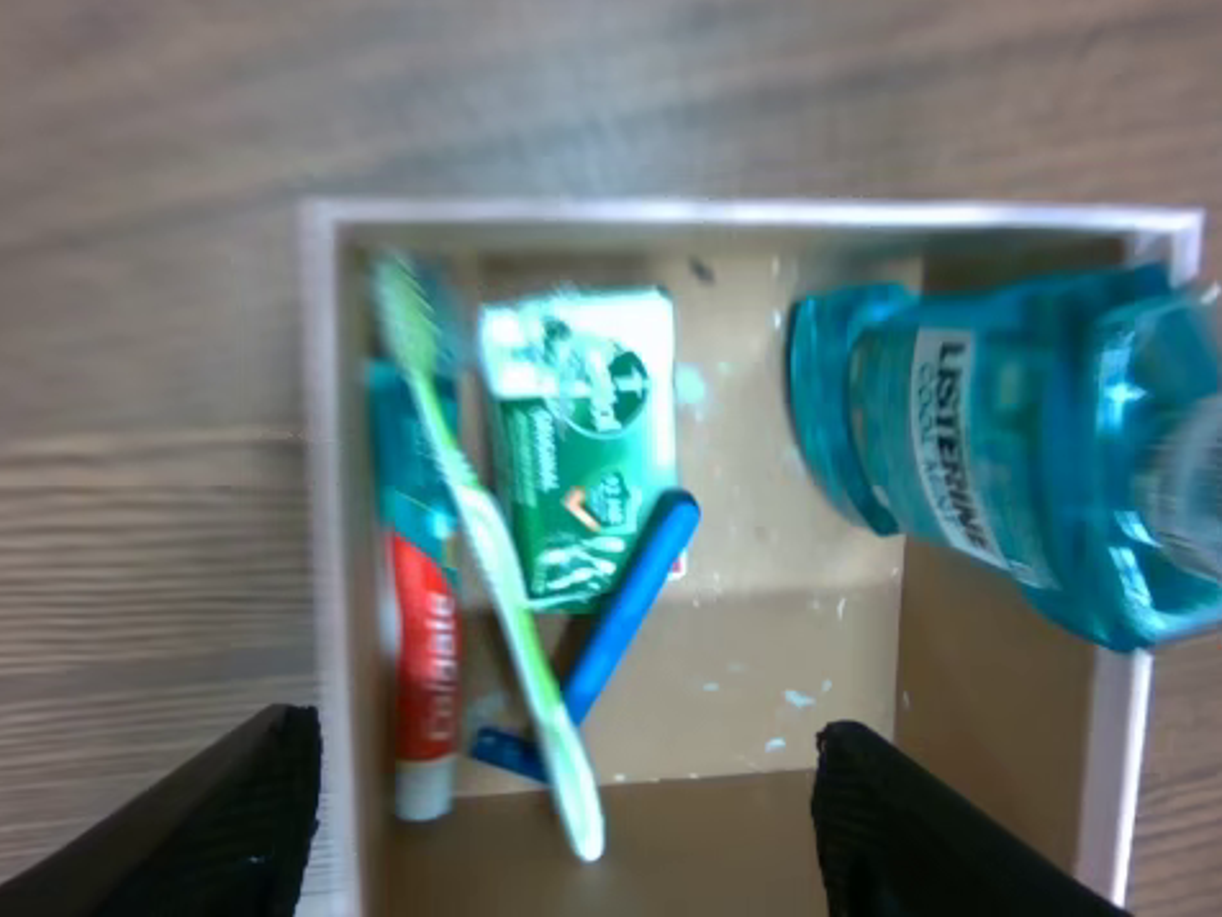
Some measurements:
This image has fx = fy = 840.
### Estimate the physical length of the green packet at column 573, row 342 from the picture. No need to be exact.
about 0.09 m

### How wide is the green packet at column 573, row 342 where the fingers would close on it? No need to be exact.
about 0.05 m

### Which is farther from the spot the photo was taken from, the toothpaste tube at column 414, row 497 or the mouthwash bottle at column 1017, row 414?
the toothpaste tube

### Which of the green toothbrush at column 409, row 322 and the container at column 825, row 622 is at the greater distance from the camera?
the container

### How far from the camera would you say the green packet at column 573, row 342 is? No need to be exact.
about 0.22 m

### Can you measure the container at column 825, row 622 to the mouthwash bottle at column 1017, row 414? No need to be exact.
about 0.14 m

